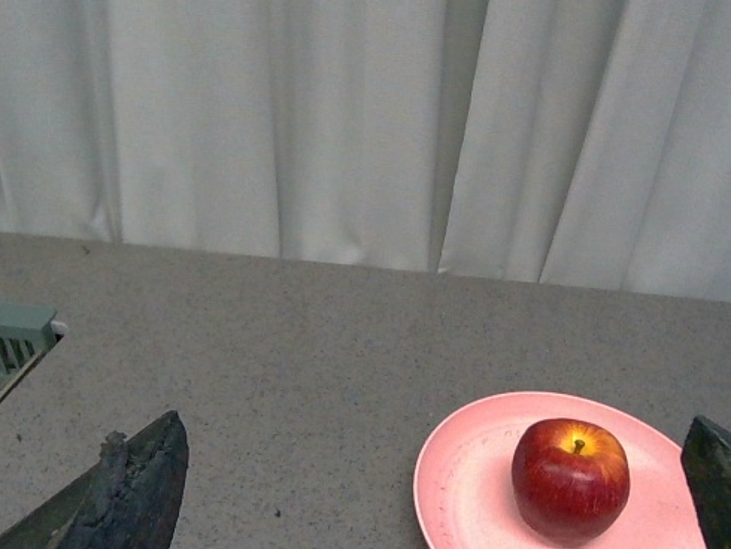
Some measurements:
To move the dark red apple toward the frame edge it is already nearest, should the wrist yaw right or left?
Left.
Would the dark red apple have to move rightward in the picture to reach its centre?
No.
